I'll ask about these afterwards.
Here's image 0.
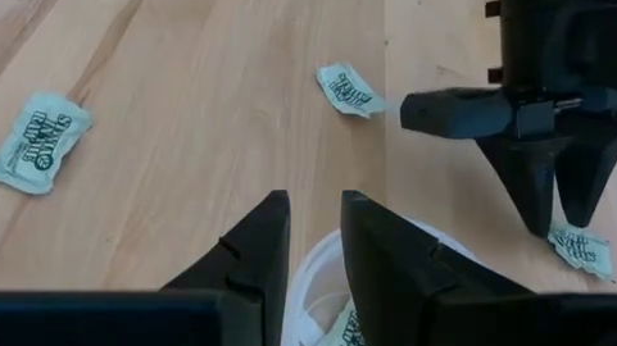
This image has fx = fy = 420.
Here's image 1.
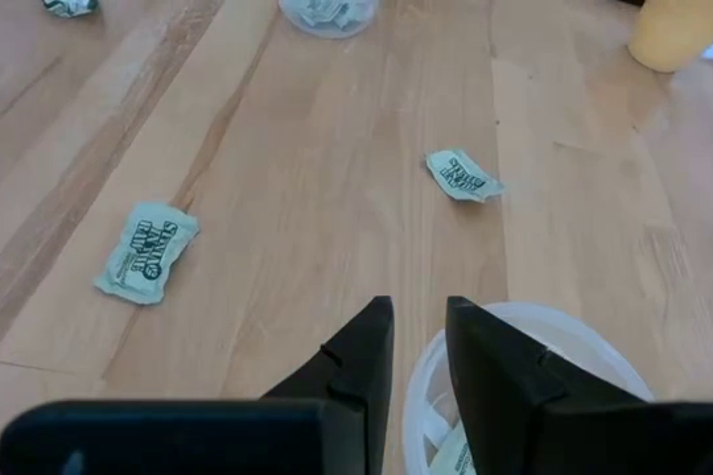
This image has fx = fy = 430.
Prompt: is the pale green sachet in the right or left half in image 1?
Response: left

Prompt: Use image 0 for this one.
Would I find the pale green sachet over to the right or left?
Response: left

